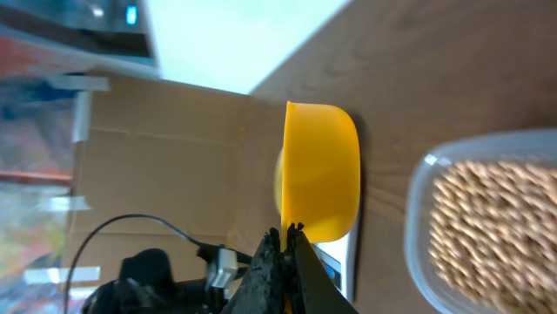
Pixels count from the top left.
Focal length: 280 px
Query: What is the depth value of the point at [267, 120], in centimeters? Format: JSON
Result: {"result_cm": 88.6}
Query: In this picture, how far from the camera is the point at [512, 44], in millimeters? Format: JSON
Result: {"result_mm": 233}
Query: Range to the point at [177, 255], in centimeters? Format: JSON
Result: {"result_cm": 113.4}
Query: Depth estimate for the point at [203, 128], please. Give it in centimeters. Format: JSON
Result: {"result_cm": 116.4}
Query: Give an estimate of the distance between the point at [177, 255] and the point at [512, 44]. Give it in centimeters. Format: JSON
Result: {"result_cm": 118.5}
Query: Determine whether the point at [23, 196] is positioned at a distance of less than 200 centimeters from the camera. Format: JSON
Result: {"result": true}
